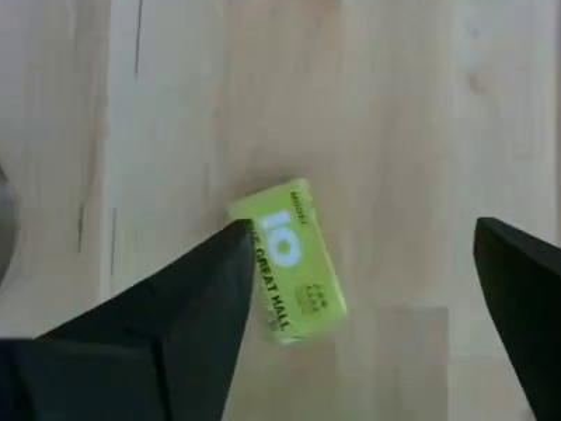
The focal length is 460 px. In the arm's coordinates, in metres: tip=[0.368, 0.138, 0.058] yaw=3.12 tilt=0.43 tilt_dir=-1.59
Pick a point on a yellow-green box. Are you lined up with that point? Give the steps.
Yellow-green box: pixel (289, 279)
Spot straight below the gripper: (362, 228)
Gap right in the picture ≈ -0.027 m
Gap up in the picture ≈ -0.018 m
Picture right, in the arm's axes = (cos(yaw), sin(yaw)) = (cos(3.12), sin(3.12)) = (-1.000, 0.022)
Picture up, in the arm's axes = (-sin(yaw), cos(yaw)) = (-0.022, -1.000)
Move = gap right × picture right + gap up × picture up = -0.027 × (-1.000, 0.022) + (-0.018) × (-0.022, -1.000) = (0.027, 0.017) m
Target = tip + move = (0.368, 0.138) + (0.027, 0.017) = (0.395, 0.155) m
Length of the move = √(0.027² + 0.017²) = 0.032 m
Lined up (within 0.02 m)? 0.032 ≥ 0.02, so no
